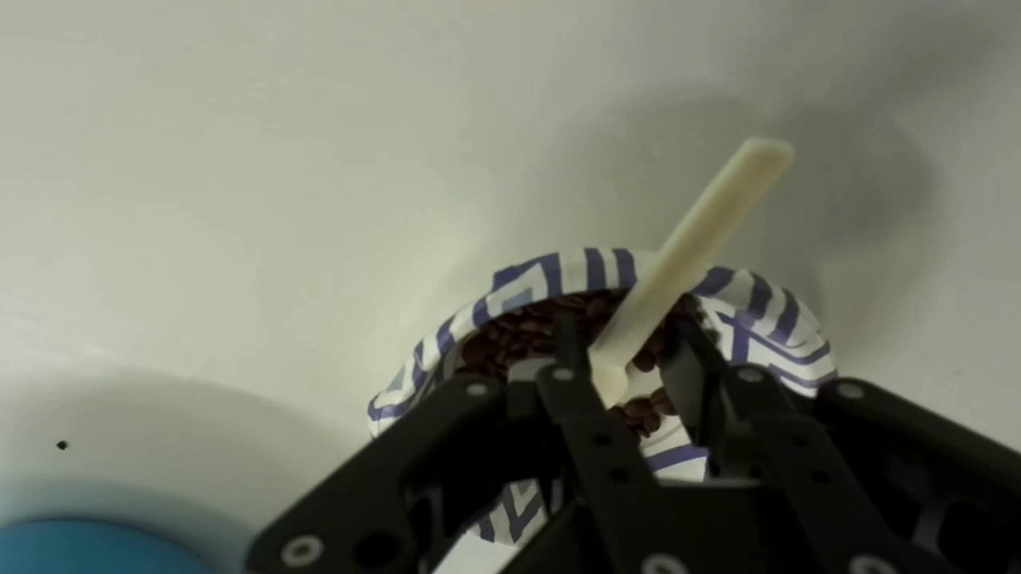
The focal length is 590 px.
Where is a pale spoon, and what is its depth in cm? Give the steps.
Location: (694, 240)
Endpoints: (660, 248), (700, 277)
Size in the image = √((700 - 660)² + (277 - 248)²) = 49 px
Real size ≈ 1.3 cm
Distance from the camera = focal length · real size / size in the image = 590 · 1.3 / 49 = 15.7 cm
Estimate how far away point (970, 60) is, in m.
0.152
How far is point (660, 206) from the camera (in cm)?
17.8
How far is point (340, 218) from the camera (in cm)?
17.9
